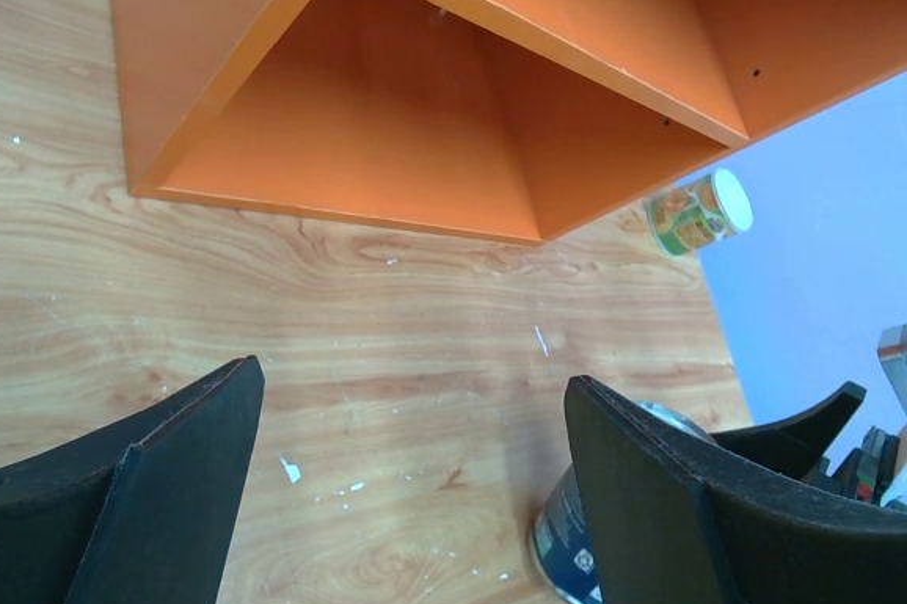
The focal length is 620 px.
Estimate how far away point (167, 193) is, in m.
0.316
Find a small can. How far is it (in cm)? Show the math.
Location: (703, 212)
Endpoints: (653, 233), (743, 194)
Span in the image = √((743 − 653)² + (233 − 194)²) = 98 px
Real span ≈ 10.6 cm
Depth = focal length × real span ÷ span in the image = 620 × 10.6 ÷ 98 = 67.1 cm
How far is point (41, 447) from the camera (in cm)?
25.1
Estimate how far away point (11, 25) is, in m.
0.298
